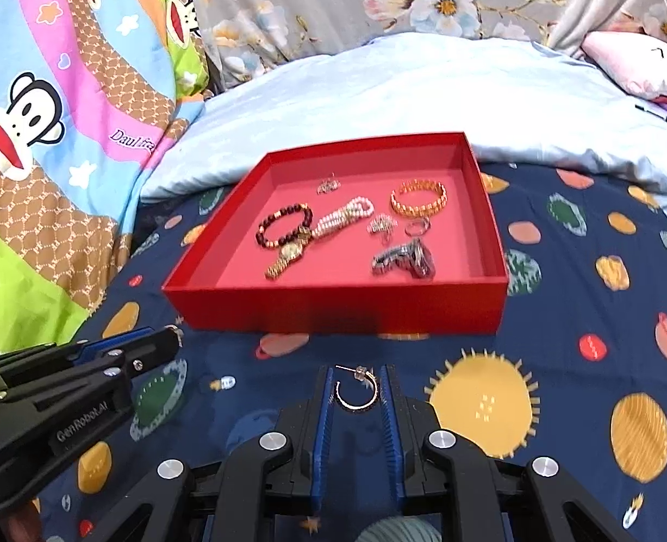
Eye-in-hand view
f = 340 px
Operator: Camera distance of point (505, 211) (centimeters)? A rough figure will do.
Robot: 29 centimeters
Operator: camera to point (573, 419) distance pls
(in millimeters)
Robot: 140 millimeters
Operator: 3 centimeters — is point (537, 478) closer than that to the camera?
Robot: no
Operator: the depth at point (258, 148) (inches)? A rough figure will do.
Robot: 18 inches
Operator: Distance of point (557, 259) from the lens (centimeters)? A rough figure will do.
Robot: 23 centimeters
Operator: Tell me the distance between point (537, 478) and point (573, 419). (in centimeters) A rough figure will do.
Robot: 13 centimeters
